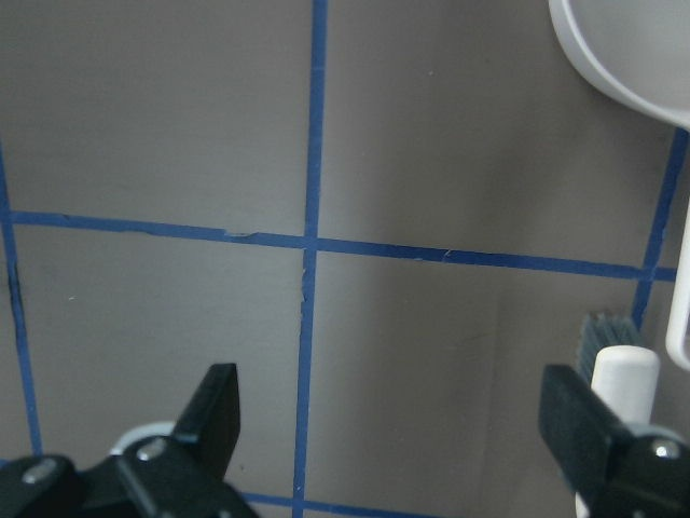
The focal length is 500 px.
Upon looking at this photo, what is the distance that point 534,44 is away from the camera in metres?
0.32

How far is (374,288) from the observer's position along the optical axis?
0.36m

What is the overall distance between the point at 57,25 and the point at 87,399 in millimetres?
283

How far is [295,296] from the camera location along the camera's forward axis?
0.37m

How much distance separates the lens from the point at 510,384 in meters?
0.37

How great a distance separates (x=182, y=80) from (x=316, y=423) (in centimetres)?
27.0

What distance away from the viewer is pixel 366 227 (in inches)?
13.89

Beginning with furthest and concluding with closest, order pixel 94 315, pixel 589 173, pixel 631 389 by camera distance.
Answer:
pixel 94 315 → pixel 589 173 → pixel 631 389

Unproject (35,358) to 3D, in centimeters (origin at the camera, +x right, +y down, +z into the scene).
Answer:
(-25.5, 8.2, 40.3)

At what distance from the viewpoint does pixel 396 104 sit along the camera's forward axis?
33.4cm

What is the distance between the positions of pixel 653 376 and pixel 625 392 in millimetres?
19

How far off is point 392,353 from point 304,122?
0.585ft

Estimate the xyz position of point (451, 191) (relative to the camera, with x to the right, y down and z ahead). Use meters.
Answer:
(0.070, -0.046, 0.344)

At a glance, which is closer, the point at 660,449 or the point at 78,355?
the point at 660,449

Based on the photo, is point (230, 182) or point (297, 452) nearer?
point (230, 182)

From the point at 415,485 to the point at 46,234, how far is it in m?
0.34

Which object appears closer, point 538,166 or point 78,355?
point 538,166

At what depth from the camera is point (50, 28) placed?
0.34 m

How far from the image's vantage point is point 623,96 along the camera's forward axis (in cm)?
28.6

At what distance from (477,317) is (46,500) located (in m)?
0.31

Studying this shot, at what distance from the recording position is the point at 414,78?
330 mm

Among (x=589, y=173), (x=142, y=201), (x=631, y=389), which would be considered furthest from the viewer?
(x=142, y=201)

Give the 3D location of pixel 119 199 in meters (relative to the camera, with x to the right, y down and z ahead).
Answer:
(-0.167, -0.042, 0.360)
